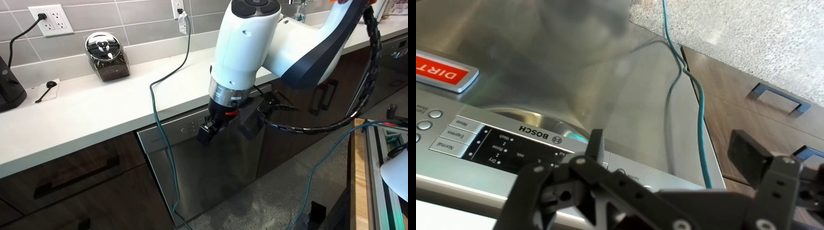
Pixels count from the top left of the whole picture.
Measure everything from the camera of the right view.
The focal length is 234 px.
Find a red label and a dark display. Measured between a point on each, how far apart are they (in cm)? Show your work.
Red label: at (440, 72), depth ≈ 30.4 cm
Dark display: at (511, 150), depth ≈ 25.9 cm
Difference across the image ≈ 14.7 cm
Depth difference = 30.4 - 25.9 = 4.5 cm
Distance = √(difference across the image² + depth difference²) = √(14.7² + 4.5²) = 15.4 cm
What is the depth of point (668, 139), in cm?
41.2
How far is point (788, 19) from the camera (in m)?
0.844
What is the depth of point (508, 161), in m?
0.250
